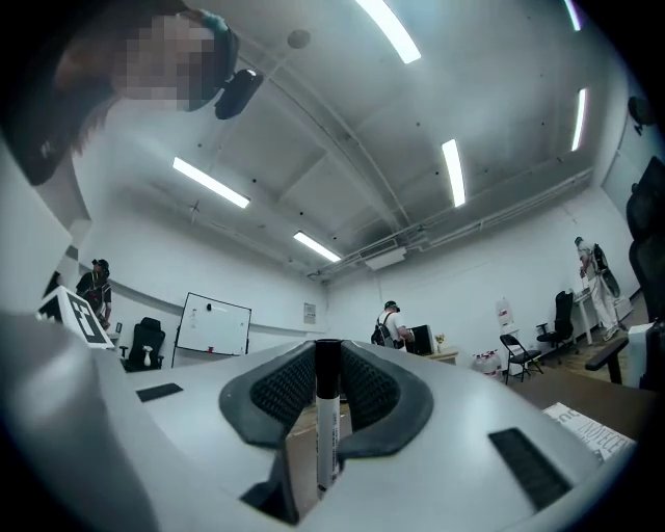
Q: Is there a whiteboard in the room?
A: Yes, a whiteboard stands near the wall.
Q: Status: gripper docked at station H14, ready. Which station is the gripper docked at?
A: The gripper is docked at station H14.
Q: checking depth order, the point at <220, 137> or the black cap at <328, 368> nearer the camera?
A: black cap at <328, 368>
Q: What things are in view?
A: A gripper holding a marker, several people, a whiteboard, chairs, tables and ceiling lights are in view.
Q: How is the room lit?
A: Brightly, by ceiling strip lights.
